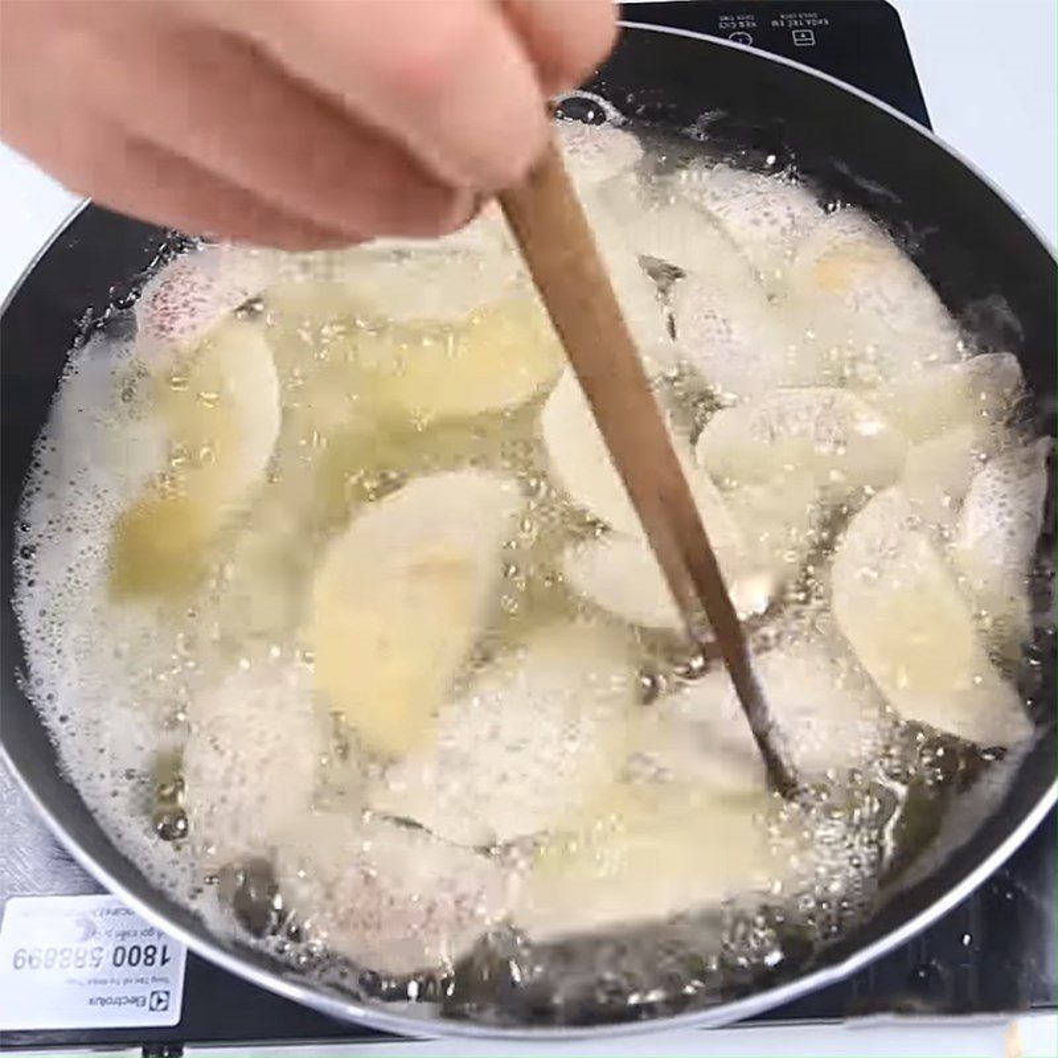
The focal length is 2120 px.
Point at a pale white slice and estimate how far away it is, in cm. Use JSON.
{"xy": [409, 602], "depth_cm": 50.7}
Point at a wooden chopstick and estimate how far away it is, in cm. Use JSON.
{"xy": [632, 423], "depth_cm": 40.7}
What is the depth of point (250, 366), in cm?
55.9
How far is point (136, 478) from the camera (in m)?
0.54
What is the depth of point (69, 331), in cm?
56.3
